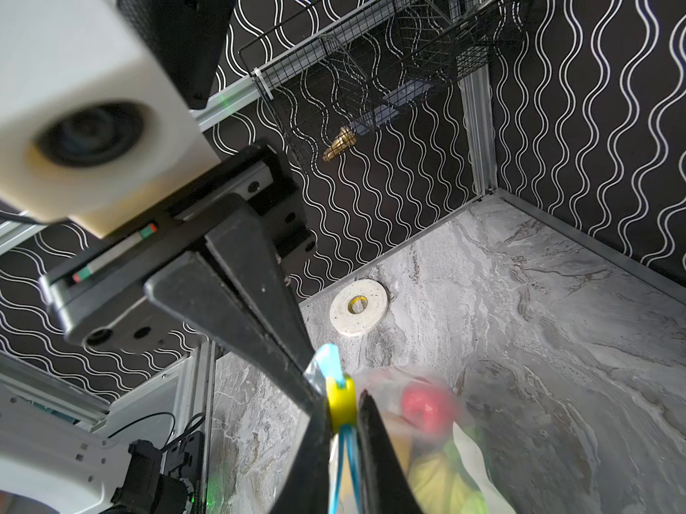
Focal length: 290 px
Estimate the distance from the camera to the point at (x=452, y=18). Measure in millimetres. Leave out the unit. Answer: 466
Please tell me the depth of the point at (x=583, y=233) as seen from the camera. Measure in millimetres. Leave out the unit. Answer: 501
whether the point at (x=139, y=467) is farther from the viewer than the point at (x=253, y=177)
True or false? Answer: True.
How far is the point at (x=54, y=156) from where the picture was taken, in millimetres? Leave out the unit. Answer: 54
